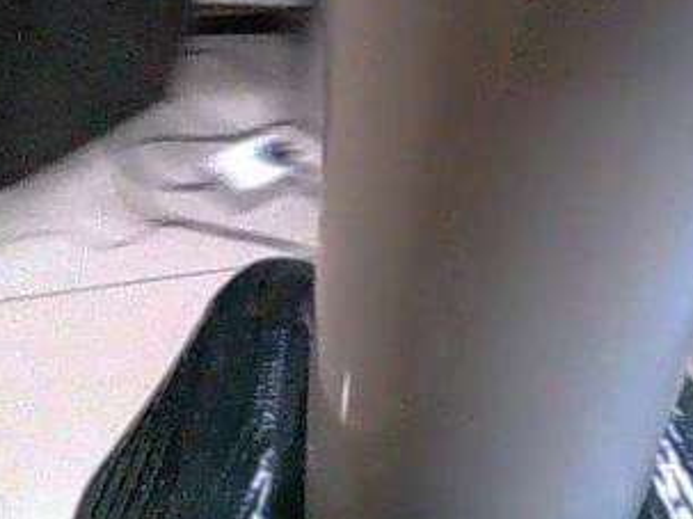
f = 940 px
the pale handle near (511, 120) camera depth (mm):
46
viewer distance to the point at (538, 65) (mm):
44
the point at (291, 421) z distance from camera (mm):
64
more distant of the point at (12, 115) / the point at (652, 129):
point at (12, 115)
